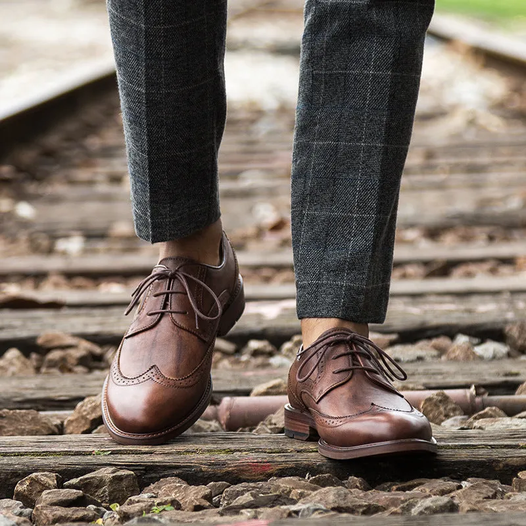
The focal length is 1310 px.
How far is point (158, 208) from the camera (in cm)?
134.4
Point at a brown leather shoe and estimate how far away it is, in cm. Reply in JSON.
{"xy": [171, 348], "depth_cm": 133.8}
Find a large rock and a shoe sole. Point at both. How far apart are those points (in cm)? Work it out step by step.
Large rock: pixel (342, 502), depth ≈ 114.7 cm
Shoe sole: pixel (199, 407), depth ≈ 134.4 cm
Difference across the image ≈ 14.7 cm
Depth difference = 134.4 − 114.7 = 19.7 cm
Distance = √(difference across the image² + depth difference²) = √(14.7² + 19.7²) = 24.6 cm
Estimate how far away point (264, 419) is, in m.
1.44
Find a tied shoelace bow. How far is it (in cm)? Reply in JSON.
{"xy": [352, 351], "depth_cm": 130.1}
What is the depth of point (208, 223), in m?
1.38
